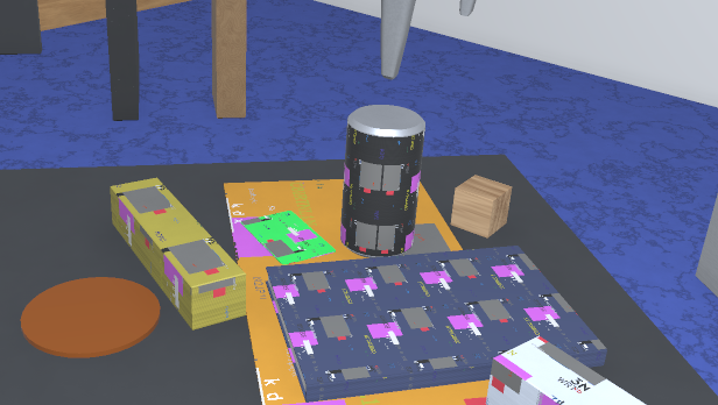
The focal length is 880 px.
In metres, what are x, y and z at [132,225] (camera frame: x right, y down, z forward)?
(-0.193, 0.019, 0.746)

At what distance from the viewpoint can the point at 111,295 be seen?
0.69 meters

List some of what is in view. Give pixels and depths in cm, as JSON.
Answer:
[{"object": "box", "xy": [178, 254], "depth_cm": 68.6}, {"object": "can", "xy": [381, 179], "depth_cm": 73.2}, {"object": "coaster", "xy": [90, 317], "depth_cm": 66.3}, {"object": "block", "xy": [480, 206], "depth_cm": 81.6}]

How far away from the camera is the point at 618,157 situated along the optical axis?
277.9 centimetres

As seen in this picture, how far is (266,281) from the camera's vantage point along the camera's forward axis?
2.380 ft

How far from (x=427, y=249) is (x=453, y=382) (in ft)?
0.62

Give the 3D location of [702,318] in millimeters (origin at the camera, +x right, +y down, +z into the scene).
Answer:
(764, 258, 1985)

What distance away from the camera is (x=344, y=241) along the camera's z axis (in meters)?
0.78

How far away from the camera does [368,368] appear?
1.999 feet

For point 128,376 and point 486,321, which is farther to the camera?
point 486,321

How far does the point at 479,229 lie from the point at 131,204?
1.042 ft

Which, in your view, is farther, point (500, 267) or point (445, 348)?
point (500, 267)

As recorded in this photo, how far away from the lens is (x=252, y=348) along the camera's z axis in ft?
2.12

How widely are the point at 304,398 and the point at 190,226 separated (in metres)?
0.20

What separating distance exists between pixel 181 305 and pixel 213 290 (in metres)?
0.04

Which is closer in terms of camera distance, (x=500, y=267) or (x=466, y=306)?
(x=466, y=306)

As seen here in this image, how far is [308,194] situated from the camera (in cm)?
87.4

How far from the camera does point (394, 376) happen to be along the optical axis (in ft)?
1.99
